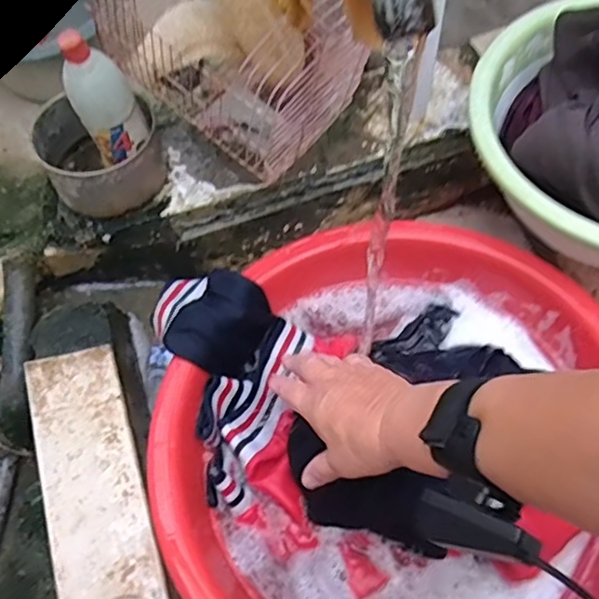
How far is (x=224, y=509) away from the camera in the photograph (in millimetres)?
576

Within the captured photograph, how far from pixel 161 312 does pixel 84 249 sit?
0.183 meters

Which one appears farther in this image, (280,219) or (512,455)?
(280,219)

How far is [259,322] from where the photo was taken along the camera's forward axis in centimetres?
63.8

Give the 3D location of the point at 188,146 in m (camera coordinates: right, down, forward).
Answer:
(-0.139, -0.192, 0.761)

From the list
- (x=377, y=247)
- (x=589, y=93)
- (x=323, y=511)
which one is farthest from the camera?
(x=589, y=93)

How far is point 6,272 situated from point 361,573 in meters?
0.505

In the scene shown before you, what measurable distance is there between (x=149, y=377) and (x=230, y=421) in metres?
0.188

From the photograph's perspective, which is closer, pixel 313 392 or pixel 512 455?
pixel 512 455

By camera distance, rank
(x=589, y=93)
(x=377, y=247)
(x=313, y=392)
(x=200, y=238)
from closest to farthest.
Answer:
(x=377, y=247) < (x=313, y=392) < (x=589, y=93) < (x=200, y=238)

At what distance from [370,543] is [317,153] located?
0.455 metres

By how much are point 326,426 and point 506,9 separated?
2.721ft

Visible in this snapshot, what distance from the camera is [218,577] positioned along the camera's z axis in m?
0.546

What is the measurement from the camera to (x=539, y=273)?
2.035 feet

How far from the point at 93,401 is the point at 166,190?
269 millimetres

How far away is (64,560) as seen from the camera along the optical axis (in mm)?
541

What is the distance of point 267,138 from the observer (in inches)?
25.30

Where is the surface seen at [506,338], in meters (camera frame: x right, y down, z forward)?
(0.221, 0.041, 0.648)

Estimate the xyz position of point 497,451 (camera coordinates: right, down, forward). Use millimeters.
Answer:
(110, 84, 337)

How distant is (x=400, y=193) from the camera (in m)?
0.797

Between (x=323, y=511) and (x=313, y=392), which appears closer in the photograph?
(x=313, y=392)

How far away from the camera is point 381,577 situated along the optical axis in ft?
1.804

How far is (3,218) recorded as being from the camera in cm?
85.7
